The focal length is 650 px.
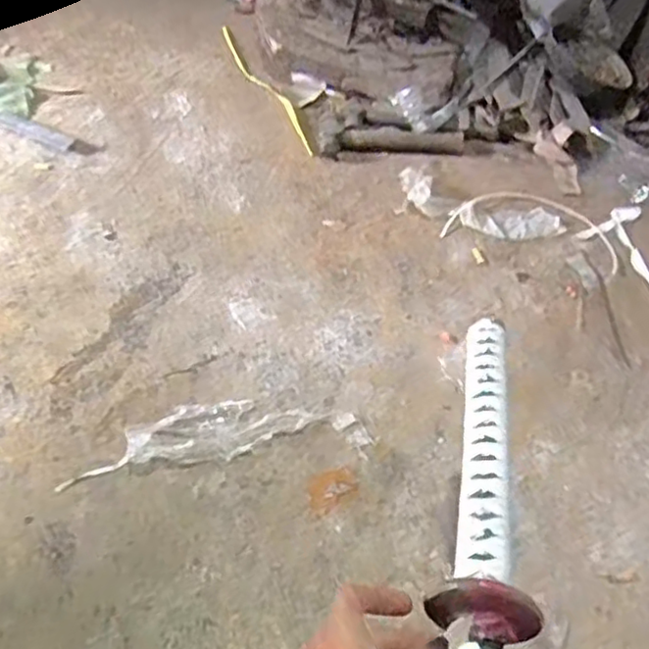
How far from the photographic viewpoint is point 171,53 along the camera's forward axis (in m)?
1.445

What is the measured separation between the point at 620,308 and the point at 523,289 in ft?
0.504

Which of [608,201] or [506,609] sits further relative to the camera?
[608,201]

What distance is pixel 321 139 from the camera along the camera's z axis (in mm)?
1195

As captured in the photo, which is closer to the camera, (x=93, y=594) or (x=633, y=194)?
(x=93, y=594)

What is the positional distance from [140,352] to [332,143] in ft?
1.786

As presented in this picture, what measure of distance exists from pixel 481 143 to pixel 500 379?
81.0cm

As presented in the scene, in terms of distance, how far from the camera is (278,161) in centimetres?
120.3

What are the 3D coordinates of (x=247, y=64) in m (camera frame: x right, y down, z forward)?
(-0.167, -0.566, 1.415)

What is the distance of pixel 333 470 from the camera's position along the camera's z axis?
806 mm

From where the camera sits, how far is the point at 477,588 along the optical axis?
407 millimetres

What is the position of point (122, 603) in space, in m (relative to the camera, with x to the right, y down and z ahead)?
(-0.214, 0.294, 0.687)

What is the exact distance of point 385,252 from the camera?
1.068 m

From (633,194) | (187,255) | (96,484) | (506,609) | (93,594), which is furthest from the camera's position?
(633,194)

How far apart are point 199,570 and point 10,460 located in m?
0.274

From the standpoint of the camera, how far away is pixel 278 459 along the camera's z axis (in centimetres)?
81.0

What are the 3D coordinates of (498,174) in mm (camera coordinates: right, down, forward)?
(324, -278, 1212)

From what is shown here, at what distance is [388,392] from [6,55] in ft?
3.707

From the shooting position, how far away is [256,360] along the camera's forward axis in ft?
2.967

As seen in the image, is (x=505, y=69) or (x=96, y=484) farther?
(x=505, y=69)

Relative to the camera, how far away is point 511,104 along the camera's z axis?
126.0cm

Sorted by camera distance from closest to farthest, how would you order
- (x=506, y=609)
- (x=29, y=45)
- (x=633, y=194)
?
1. (x=506, y=609)
2. (x=633, y=194)
3. (x=29, y=45)

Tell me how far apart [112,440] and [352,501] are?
30.7 cm
